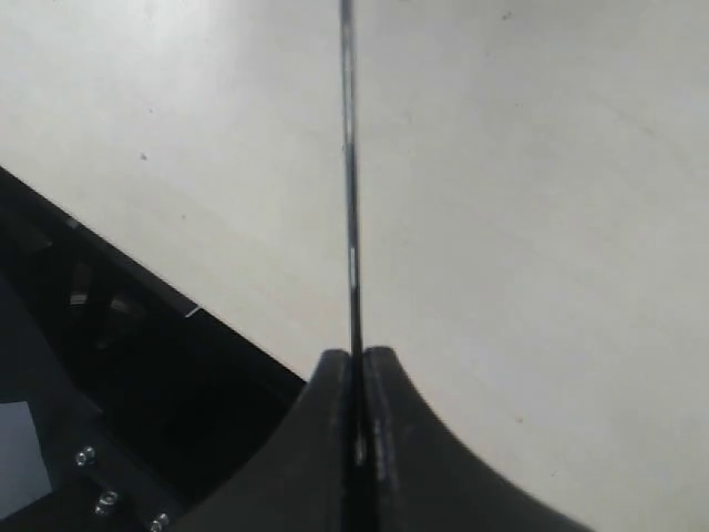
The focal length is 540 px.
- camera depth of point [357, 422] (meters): 0.104
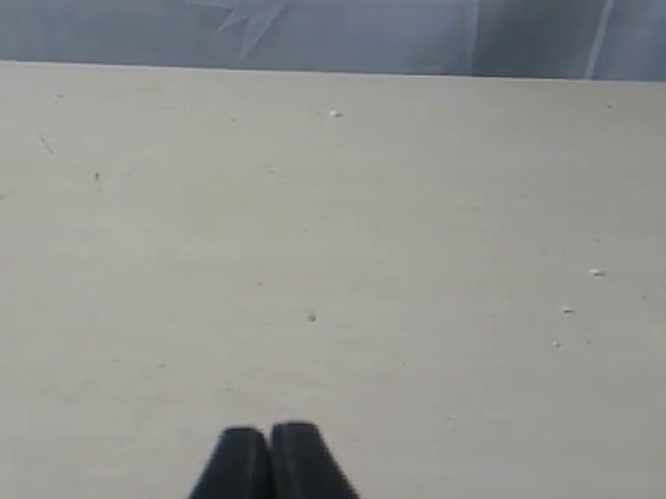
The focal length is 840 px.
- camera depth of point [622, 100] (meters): 0.660
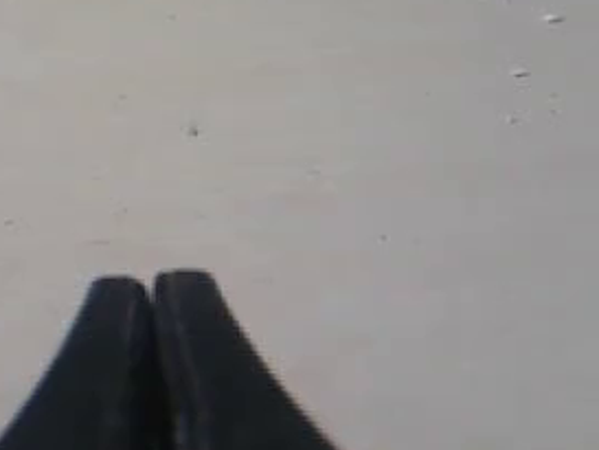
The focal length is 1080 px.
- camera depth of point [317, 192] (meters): 0.387
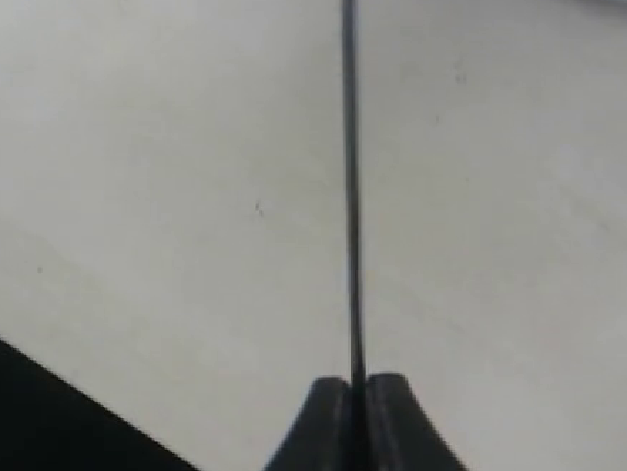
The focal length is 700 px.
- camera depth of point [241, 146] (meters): 0.243
